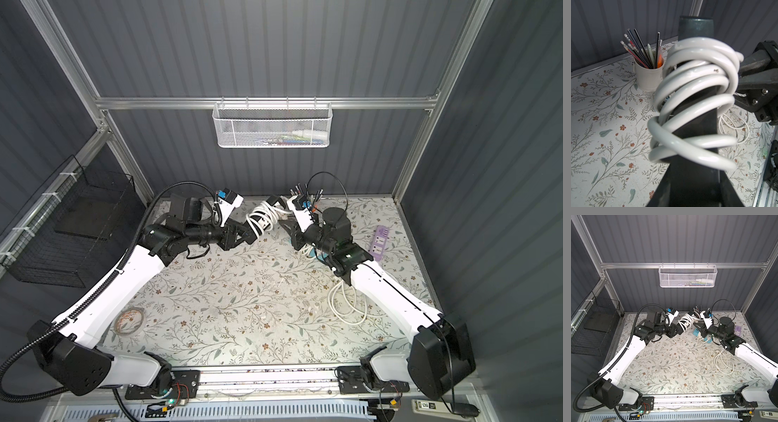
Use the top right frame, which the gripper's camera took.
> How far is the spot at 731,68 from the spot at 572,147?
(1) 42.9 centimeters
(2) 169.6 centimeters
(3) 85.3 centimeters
(1) 42.9 centimeters
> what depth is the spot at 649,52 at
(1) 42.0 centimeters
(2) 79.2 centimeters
(1) 42.0 centimeters
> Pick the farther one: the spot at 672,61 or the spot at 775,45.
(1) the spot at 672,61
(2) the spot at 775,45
(2) the spot at 775,45
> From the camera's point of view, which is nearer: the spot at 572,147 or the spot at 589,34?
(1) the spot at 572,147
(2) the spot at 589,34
(1) the spot at 572,147
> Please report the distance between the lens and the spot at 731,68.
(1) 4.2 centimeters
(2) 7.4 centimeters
(2) 7.4 centimeters
